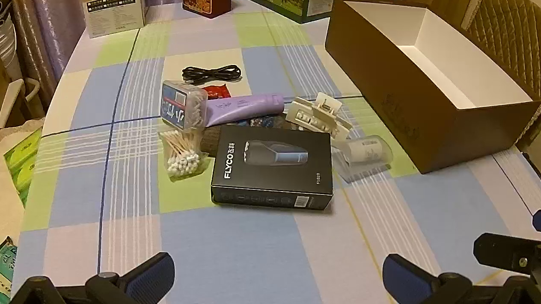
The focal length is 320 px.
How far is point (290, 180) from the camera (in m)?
0.325
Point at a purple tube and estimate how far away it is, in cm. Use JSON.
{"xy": [245, 107], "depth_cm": 40.9}
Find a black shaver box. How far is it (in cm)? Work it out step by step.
Pixel: (272, 169)
Edges: (214, 160), (332, 169)
Size in the image = √((332 - 214)² + (169 - 160)²) = 118 px
Physical size ≈ 12.3 cm
Distance from the camera = focal length · physical size / size in the image = 320 · 12.3 / 118 = 33.4 cm
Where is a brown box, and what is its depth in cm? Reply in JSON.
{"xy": [450, 122], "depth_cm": 33.2}
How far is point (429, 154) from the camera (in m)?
0.385
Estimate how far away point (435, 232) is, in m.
0.348
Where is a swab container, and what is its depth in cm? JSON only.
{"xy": [182, 104], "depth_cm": 37.2}
